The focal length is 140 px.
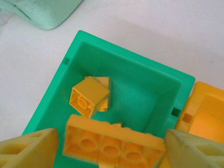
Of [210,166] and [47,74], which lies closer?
[210,166]

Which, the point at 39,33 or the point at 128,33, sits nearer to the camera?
the point at 128,33

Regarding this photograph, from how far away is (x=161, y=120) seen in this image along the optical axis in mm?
130

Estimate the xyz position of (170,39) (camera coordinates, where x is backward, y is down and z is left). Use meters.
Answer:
(-0.210, -0.066, -0.086)

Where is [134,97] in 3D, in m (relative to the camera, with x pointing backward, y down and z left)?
(-0.201, 0.019, -0.032)

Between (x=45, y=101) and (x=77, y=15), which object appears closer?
(x=45, y=101)

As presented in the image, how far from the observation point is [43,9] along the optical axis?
19.8cm

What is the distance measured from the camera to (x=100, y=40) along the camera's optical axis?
0.14m

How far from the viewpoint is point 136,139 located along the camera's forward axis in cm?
8.7

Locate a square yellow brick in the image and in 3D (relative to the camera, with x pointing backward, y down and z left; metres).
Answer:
(89, 95), at (-0.152, 0.012, 0.023)

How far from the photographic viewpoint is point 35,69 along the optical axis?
23.1cm

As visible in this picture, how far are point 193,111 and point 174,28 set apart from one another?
144 mm

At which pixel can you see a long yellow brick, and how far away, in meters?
(112,144), 0.087 meters

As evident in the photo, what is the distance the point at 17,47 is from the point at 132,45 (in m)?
0.20

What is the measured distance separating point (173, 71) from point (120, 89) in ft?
0.30

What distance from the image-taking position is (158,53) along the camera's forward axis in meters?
0.21

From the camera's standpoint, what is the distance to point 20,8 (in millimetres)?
191

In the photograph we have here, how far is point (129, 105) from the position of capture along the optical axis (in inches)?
7.86

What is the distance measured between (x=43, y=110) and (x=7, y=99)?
0.457 feet
